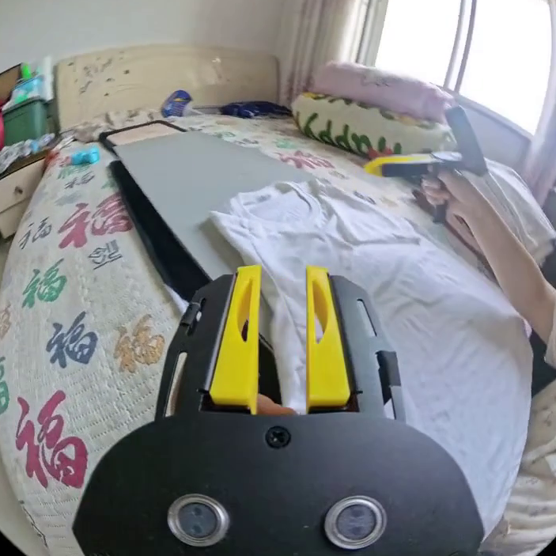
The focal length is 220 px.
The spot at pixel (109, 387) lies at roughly 277 millimetres from the camera.
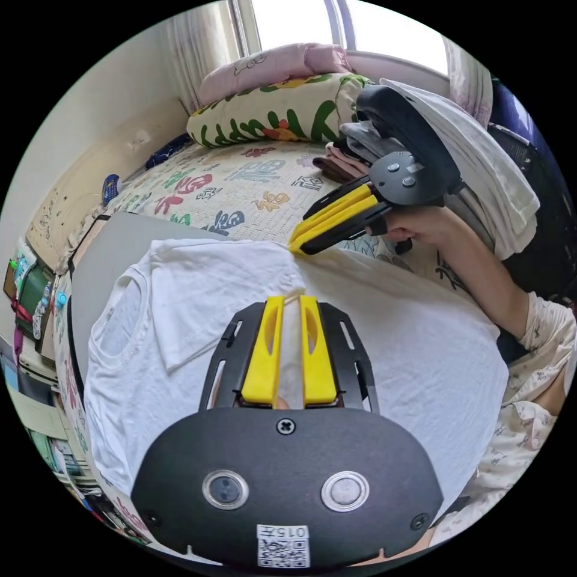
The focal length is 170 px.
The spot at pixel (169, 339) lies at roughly 283 millimetres from the camera.
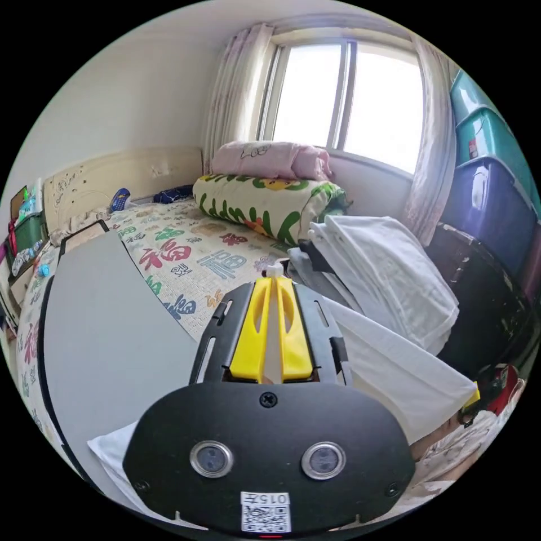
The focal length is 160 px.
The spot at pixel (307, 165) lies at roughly 954 millimetres from the camera.
